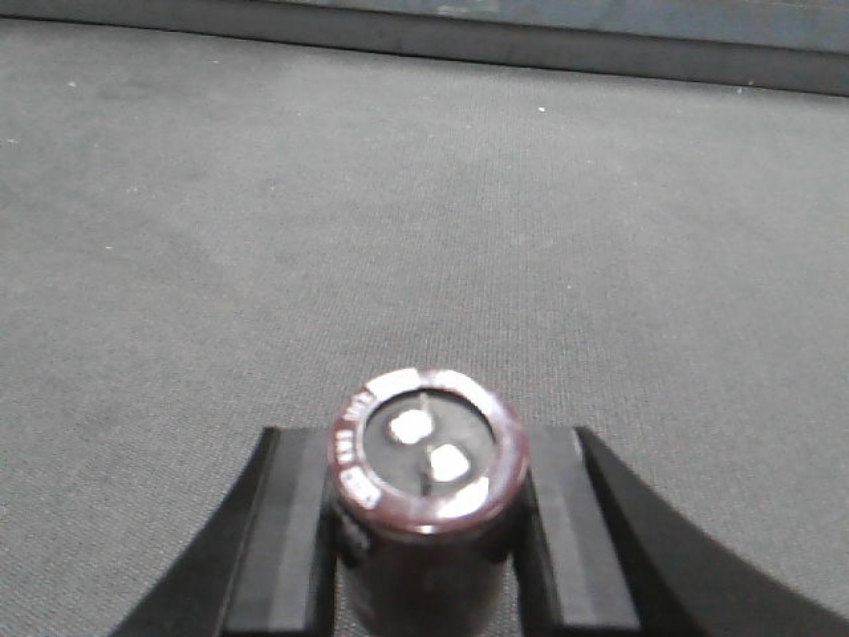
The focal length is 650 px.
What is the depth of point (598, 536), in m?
0.087
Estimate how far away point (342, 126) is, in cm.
54.2
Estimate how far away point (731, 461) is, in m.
0.293
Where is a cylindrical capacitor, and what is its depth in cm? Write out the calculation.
Location: (429, 451)
Edges: (336, 502), (518, 502)
Apparent size = 518 - 336 = 182 px
Physical size ≈ 2.5 cm
Distance from the camera = focal length × physical size / apparent size = 650 × 2.5 / 182 = 8.9 cm
